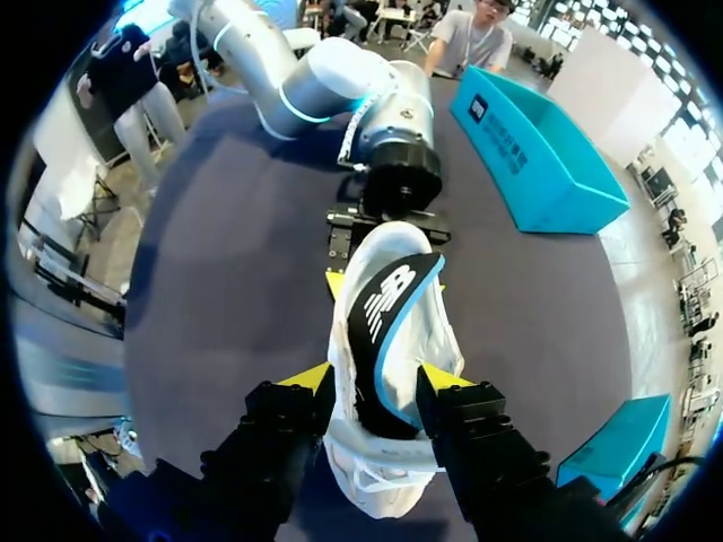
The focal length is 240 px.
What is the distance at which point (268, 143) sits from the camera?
0.341 m

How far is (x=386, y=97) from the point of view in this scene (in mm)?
238

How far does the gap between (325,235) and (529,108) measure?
0.633m

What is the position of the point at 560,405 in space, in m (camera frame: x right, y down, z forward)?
(0.284, 0.199, 0.245)

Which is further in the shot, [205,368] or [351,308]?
[205,368]

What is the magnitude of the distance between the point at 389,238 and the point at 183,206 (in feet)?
1.153

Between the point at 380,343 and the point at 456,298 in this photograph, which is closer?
the point at 380,343

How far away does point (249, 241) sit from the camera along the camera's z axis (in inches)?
10.78

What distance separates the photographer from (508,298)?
294mm

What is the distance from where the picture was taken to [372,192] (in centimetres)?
21.9

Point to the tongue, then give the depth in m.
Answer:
[389, 305], 0.138 m

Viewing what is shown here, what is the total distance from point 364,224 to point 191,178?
1.126ft

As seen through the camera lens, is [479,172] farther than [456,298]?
Yes

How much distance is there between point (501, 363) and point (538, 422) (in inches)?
4.92

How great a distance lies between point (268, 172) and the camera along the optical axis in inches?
12.49

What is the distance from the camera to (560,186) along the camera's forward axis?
0.235 meters

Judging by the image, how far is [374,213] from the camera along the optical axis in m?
0.243

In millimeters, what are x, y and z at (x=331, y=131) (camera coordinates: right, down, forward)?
(-83, -264, 368)
